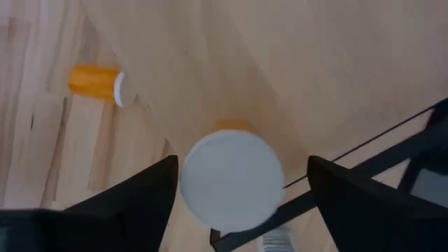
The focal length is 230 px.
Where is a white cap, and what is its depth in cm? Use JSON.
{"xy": [232, 177], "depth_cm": 9.7}
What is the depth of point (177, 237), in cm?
33.8
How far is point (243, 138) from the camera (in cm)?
9.5
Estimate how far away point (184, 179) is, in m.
0.098
